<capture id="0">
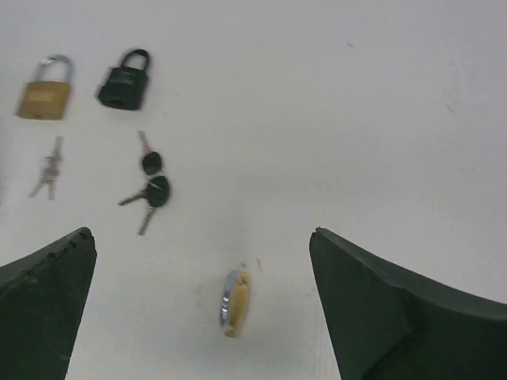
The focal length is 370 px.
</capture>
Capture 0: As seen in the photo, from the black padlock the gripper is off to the right.
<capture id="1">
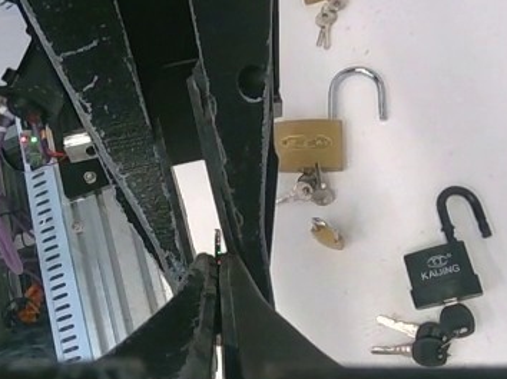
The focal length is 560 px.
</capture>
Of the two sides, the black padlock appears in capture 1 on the right.
